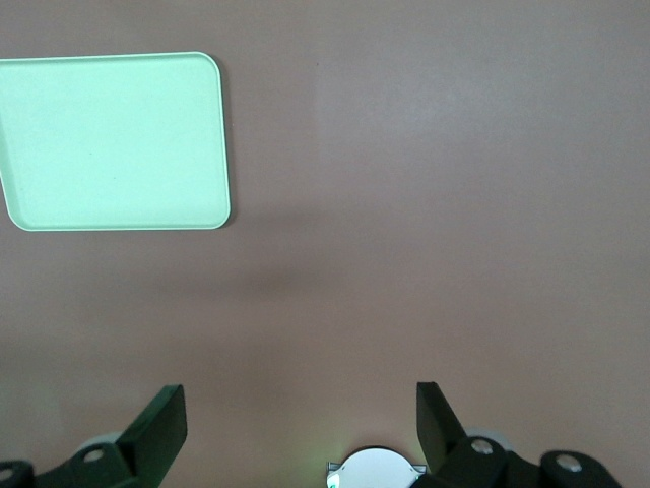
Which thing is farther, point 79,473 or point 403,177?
point 403,177

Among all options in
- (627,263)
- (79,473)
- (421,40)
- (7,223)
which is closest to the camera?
(79,473)

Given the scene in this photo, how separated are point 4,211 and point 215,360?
436mm

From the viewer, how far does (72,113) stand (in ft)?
1.999

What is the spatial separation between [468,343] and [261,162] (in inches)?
17.72

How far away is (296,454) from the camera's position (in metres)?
0.733

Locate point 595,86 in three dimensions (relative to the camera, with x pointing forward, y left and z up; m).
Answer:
(0.552, -0.380, 0.225)

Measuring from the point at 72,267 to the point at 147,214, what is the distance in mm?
176

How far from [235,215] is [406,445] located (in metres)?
0.513

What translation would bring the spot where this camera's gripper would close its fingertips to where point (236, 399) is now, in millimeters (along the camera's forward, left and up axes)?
(549, 156, -219)

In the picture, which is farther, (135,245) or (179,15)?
(135,245)

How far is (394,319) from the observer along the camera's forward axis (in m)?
0.656

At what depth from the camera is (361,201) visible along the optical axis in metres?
0.614

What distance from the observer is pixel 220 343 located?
2.258ft

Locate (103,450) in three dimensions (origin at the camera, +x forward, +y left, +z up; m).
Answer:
(0.105, 0.061, -0.055)

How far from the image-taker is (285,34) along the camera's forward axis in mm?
564

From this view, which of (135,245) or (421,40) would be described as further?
(135,245)

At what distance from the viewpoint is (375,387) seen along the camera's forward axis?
0.688 meters

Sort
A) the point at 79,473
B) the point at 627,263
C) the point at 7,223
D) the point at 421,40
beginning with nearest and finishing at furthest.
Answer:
the point at 79,473 < the point at 421,40 < the point at 627,263 < the point at 7,223

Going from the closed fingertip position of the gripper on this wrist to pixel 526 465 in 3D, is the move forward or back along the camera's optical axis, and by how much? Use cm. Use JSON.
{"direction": "back", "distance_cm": 6.0}

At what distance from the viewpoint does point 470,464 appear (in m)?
0.097

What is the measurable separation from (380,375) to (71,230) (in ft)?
1.908

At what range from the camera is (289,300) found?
2.167 ft

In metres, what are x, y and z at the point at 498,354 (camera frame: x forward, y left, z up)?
(0.657, -0.287, -0.183)

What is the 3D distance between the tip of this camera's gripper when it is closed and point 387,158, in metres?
0.483

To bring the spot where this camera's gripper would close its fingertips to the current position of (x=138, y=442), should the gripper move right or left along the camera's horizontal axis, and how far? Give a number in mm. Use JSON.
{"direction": "left", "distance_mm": 44}

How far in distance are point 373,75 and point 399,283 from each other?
0.320 m
